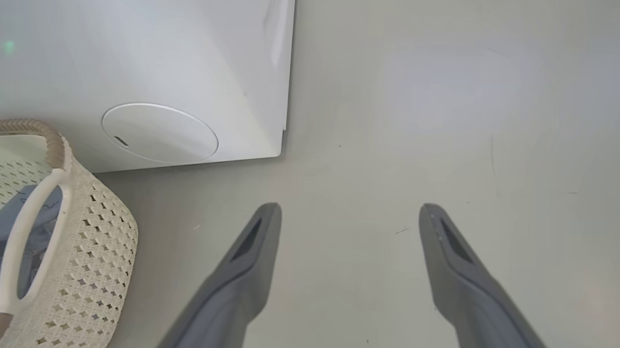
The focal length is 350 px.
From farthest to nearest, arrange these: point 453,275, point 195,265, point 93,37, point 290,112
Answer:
point 290,112
point 195,265
point 93,37
point 453,275

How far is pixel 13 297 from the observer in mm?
238

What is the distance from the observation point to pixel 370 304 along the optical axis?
317 mm

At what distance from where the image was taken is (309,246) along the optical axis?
35.5 centimetres

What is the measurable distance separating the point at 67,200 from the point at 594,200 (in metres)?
0.463

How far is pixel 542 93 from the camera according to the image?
0.382 metres

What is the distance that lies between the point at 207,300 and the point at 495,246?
31.4 centimetres

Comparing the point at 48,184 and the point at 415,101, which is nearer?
the point at 48,184

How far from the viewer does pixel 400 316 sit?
30.8cm

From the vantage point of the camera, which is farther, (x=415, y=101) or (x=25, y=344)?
(x=415, y=101)

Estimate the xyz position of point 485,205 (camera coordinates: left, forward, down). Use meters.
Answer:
(-0.173, 0.336, 0.032)

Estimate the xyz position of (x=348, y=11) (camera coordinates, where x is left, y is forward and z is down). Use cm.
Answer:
(-5.9, 51.7, -24.5)

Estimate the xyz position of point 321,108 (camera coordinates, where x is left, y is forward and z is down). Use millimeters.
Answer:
(-15, 437, -82)

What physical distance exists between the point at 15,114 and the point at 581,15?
2.159ft

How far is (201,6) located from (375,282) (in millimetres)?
265

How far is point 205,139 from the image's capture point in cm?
36.1

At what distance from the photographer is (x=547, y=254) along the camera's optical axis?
0.994 feet

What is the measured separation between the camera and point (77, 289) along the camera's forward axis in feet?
0.986

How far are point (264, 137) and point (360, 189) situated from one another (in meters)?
0.115

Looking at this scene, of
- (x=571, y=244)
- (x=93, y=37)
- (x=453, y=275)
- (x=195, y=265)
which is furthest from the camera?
(x=195, y=265)

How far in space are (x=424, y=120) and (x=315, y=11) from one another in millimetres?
262

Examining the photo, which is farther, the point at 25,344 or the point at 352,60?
the point at 352,60

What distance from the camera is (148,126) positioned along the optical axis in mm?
344
